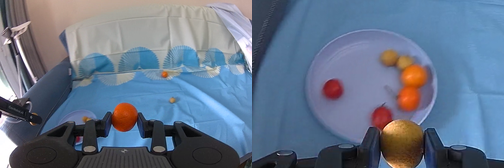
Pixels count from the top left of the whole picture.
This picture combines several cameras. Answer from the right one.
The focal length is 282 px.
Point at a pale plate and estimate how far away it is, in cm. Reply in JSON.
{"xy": [350, 56], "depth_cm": 44.8}
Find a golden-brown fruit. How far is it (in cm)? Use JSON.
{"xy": [402, 150], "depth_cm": 12.9}
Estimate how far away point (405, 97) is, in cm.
39.4
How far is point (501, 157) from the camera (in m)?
0.38
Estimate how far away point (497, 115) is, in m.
0.42
